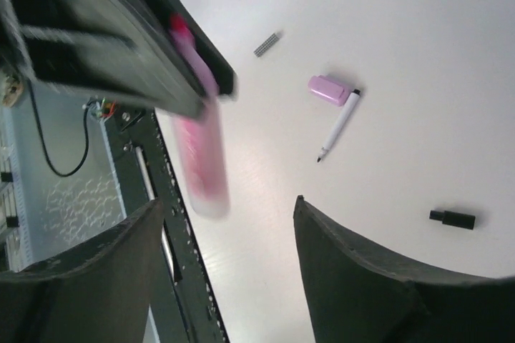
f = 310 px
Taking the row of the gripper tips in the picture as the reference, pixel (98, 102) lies above it.
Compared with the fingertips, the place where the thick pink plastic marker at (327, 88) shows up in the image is higher.
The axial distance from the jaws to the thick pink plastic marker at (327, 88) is 21 cm.
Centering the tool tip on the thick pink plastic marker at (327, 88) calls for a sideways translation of 11 cm to the right.
